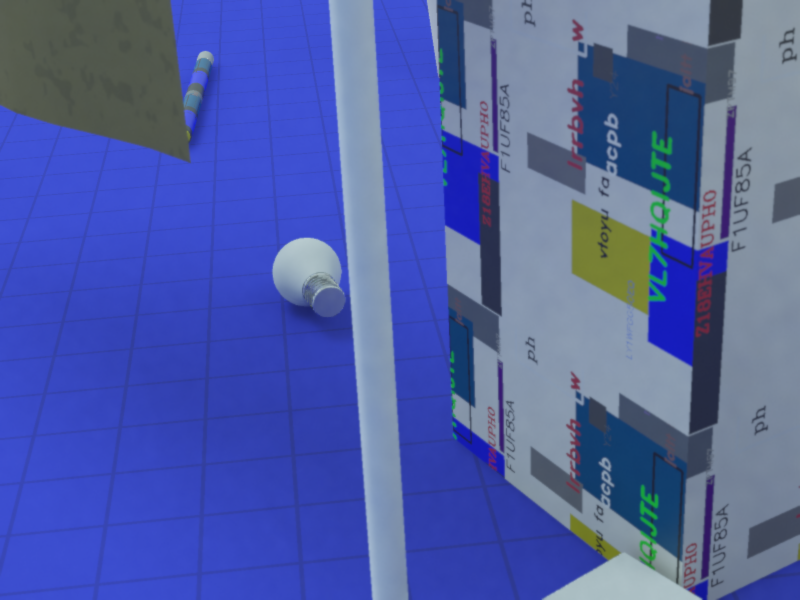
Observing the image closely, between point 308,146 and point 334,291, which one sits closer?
point 334,291

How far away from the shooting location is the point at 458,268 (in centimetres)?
36.6

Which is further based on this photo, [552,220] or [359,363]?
[552,220]

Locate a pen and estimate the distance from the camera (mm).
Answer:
(197, 90), 691 mm

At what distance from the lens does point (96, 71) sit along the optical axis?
26.6 centimetres

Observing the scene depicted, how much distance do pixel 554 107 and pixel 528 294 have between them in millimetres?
52

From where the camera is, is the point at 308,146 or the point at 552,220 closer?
the point at 552,220

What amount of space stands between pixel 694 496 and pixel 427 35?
530 mm

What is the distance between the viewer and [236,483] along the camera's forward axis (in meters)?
0.381

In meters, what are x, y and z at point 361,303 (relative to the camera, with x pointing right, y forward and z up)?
(-0.006, 0.227, -0.001)

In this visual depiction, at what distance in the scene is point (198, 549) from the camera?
354mm

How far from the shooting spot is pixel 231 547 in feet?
1.162

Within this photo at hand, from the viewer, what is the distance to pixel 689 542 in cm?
31.1

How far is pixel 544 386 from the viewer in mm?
344

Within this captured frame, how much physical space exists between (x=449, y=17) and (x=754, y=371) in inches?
4.46

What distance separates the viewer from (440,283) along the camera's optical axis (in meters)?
0.491

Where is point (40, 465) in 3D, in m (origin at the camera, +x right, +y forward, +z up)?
(-0.104, 0.395, -0.048)

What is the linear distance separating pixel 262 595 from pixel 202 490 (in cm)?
5.2
